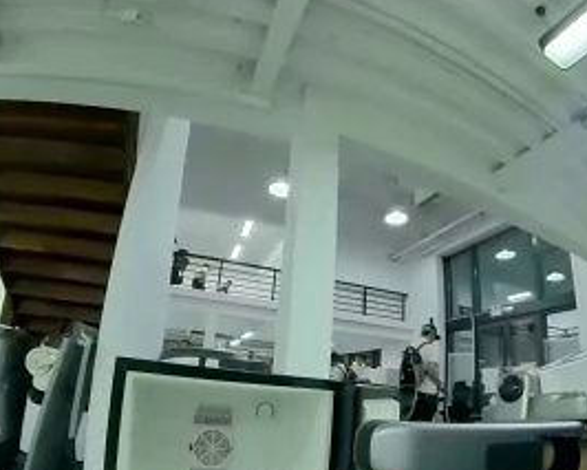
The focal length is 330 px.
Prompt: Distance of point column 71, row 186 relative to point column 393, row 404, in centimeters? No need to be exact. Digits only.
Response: 267

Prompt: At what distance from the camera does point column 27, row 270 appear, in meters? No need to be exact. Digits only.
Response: 2.56

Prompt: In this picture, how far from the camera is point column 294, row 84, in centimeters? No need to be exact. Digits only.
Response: 211

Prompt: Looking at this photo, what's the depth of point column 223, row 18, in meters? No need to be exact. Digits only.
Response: 1.73

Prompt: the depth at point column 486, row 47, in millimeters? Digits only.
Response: 1692

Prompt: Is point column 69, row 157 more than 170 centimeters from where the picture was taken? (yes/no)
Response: yes

